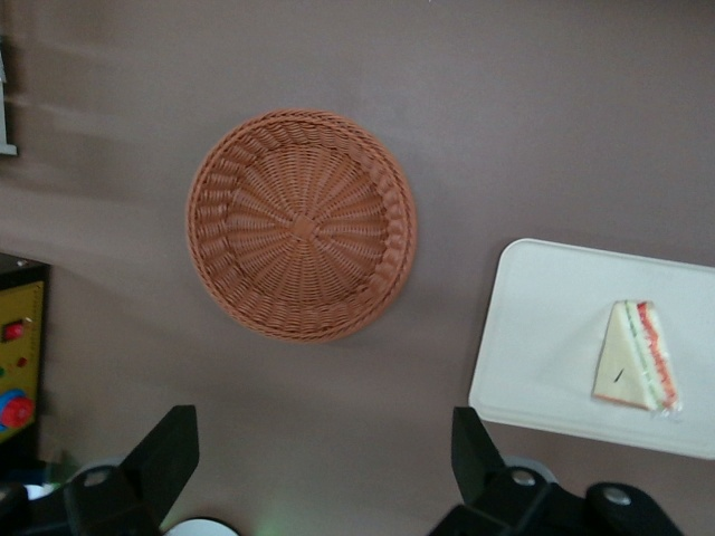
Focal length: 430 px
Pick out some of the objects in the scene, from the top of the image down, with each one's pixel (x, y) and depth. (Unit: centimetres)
round wicker basket: [302, 225], 58.2 cm
yellow control box: [22, 283], 58.7 cm
white tray: [551, 303], 59.0 cm

